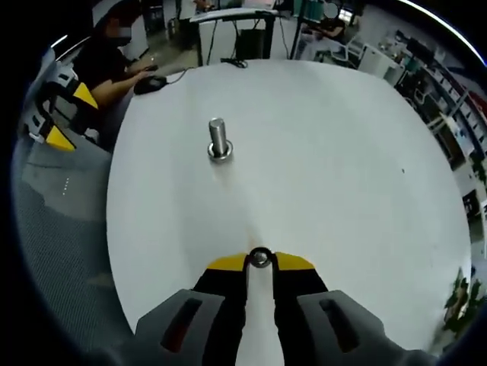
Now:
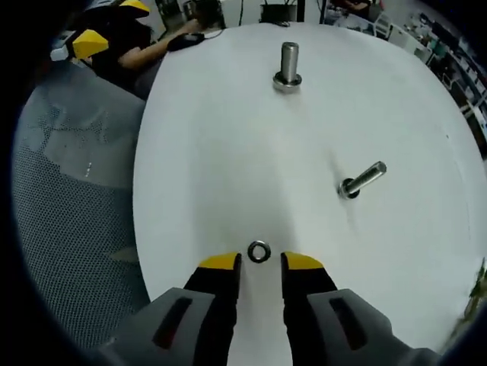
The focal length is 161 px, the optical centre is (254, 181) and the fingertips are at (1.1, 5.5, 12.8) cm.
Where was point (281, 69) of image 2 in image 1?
[213, 143]
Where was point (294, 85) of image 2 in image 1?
[226, 155]
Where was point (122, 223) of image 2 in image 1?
[96, 252]
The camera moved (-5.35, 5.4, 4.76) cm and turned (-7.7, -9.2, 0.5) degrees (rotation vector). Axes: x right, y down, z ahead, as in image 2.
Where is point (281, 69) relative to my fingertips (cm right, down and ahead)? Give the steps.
Match in image 1: (213, 143)
Lens distortion: too large to triangulate
Depth ~ 15.6 cm
Right of the camera ~ 3.2 cm
Down from the camera ~ -13.3 cm
Offset = (right, down, depth) - fingertips = (3.2, -13.3, 15.6) - (1.1, 5.5, 12.8) = (2.1, -18.8, 2.8) cm
Between the fingers? no
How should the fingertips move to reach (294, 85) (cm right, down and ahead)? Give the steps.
Match in image 1: (226, 155)
Lens distortion: too large to triangulate
Depth ~ 16.4 cm
Right of the camera ~ 4.9 cm
Down from the camera ~ -11.6 cm
Offset = (right, down, depth) - fingertips = (4.9, -11.6, 16.4) - (1.1, 5.5, 12.8) = (3.8, -17.1, 3.6) cm
Between the fingers? no
